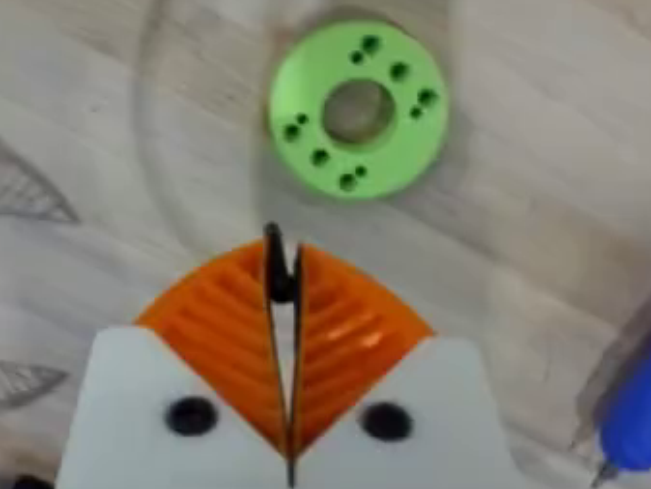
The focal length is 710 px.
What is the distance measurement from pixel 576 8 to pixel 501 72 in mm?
46

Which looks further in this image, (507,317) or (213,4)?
(507,317)

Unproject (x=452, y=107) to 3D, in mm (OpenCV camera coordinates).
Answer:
(66, -72, 374)

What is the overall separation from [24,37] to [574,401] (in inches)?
14.95

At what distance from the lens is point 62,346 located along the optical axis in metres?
0.42

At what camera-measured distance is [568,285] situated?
418 millimetres

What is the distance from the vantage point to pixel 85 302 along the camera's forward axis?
40.7cm

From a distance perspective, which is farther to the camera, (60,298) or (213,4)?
(60,298)

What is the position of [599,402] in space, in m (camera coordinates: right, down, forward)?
(0.168, 0.097, 0.451)

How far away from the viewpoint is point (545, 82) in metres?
0.37

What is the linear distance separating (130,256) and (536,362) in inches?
9.81

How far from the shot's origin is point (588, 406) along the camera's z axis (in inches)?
17.78

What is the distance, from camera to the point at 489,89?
1.219 feet

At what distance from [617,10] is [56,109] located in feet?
0.95

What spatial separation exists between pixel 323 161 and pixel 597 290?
0.593ft

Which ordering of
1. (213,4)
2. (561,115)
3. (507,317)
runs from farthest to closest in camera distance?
(507,317)
(561,115)
(213,4)

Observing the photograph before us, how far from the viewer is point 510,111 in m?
0.38

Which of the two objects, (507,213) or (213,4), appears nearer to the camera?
(213,4)

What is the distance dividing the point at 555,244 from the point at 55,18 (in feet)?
0.97

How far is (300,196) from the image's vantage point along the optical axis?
15.29 inches

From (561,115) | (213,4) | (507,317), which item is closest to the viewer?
(213,4)

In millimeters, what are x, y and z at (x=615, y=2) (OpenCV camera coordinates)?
(142, -119, 358)

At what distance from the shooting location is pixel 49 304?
40.6 centimetres
